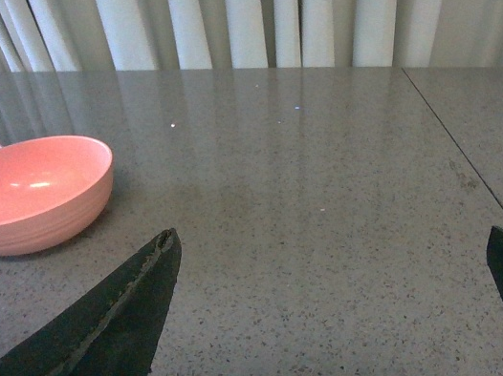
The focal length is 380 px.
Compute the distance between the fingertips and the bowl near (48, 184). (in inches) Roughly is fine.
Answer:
approximately 15 in
